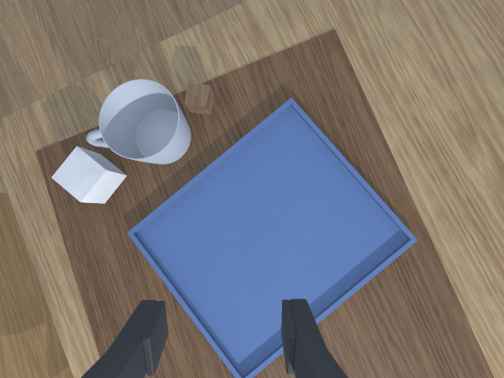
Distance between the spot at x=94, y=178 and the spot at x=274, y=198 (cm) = 22
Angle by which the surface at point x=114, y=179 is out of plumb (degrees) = 0
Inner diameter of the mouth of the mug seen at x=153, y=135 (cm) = 9
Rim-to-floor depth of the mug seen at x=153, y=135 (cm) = 7
